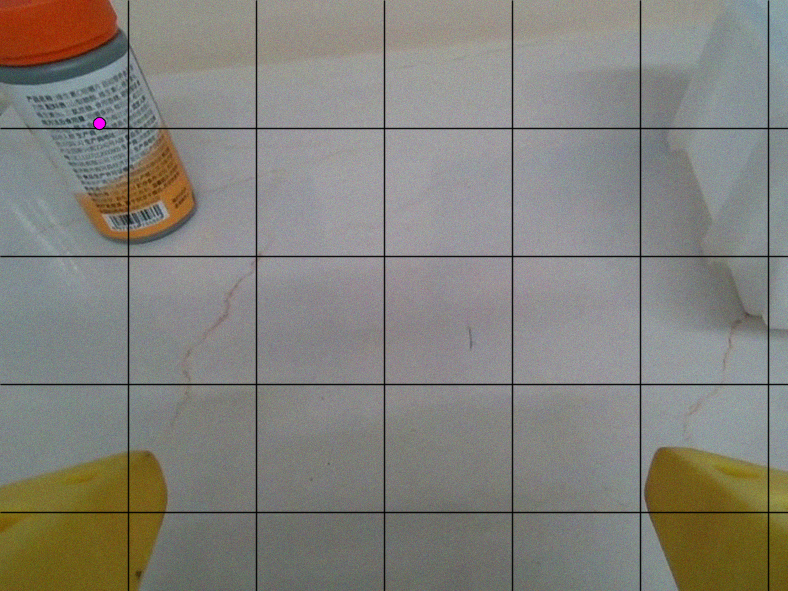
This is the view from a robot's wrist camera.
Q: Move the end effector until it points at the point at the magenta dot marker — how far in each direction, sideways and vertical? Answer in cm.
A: 12.4 to the left and 5.0 up
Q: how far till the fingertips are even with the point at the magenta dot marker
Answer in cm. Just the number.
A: 13.8
